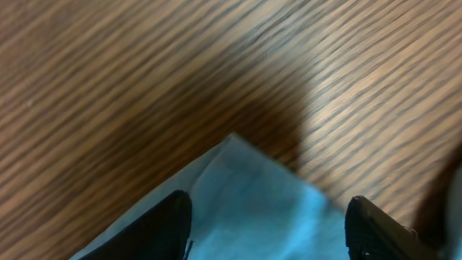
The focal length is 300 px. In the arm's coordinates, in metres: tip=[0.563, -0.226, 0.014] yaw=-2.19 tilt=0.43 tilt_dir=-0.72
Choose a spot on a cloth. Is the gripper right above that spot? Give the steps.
Cloth: at (267, 221)
Spot straight below the gripper: (266, 191)
Gap right in the picture ≈ 0.000 m
Gap up in the picture ≈ -0.011 m
Picture right, in the arm's axes = (cos(yaw), sin(yaw)) = (cos(-2.19), sin(-2.19)) = (-0.580, -0.814)
Picture up, in the arm's axes = (-sin(yaw), cos(yaw)) = (0.814, -0.580)
Move = gap right × picture right + gap up × picture up = 0.000 × (-0.580, -0.814) + (-0.011) × (0.814, -0.580) = (-0.009, 0.006) m
Goal = tip + move = (0.563, -0.226) + (-0.009, 0.006) = (0.554, -0.220) m
Distance to move = √((-0.009)² + 0.006²) = 0.011 m
Lined up (within 0.02 m)? 0.011 < 0.02, so yes
